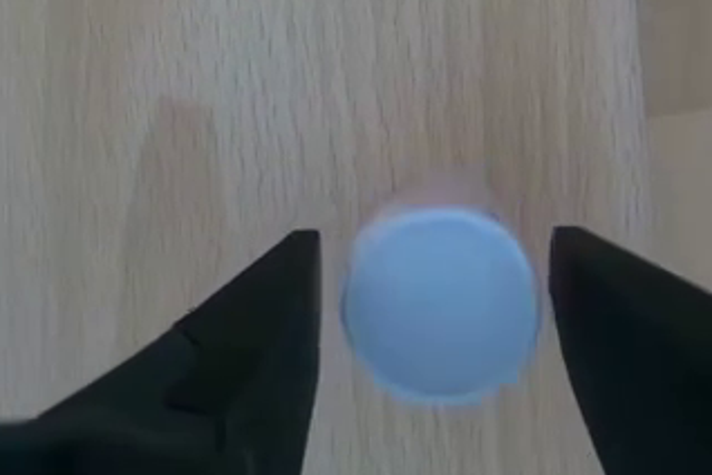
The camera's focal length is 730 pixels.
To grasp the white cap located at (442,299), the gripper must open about 25 mm.
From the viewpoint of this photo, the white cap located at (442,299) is 95 mm away.
